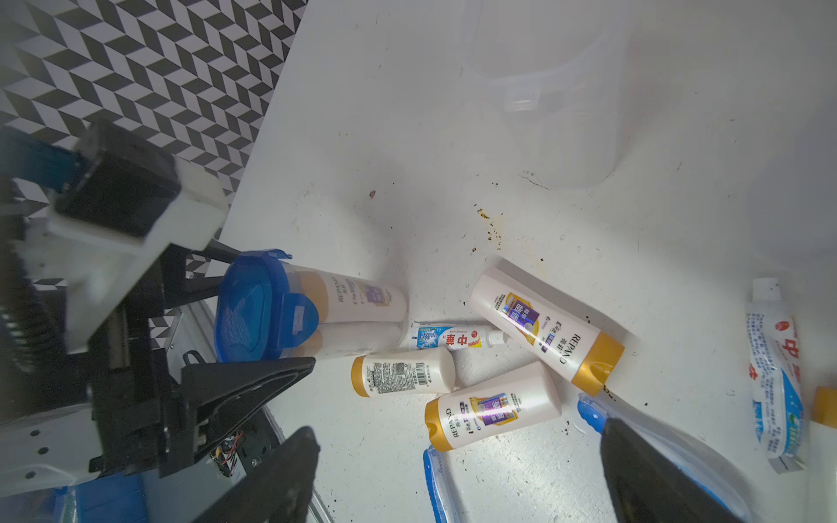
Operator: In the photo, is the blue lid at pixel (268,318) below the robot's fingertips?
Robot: No.
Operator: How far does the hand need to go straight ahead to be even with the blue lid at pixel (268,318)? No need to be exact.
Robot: Close to 4 inches.
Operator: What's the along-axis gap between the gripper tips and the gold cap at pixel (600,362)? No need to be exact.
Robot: Approximately 4 inches.
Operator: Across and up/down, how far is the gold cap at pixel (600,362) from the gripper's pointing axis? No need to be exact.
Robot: Shift 4 inches right and 2 inches down.
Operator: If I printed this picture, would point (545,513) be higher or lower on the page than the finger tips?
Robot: Point (545,513) is lower in the picture.
